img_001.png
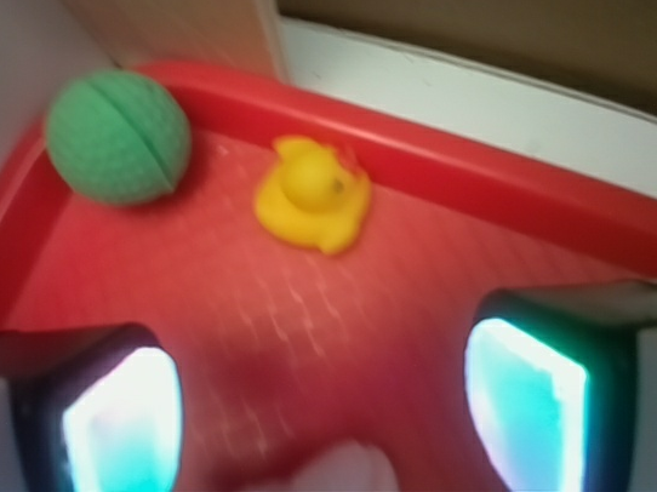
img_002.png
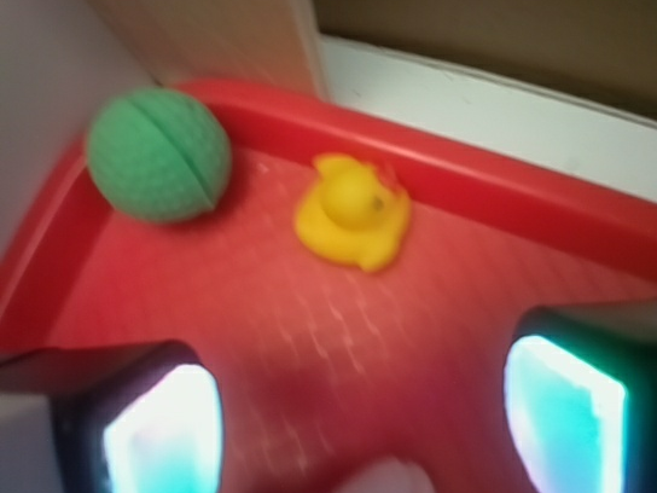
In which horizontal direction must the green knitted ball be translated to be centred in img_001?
Right.
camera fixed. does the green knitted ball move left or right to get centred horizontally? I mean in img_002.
Right.
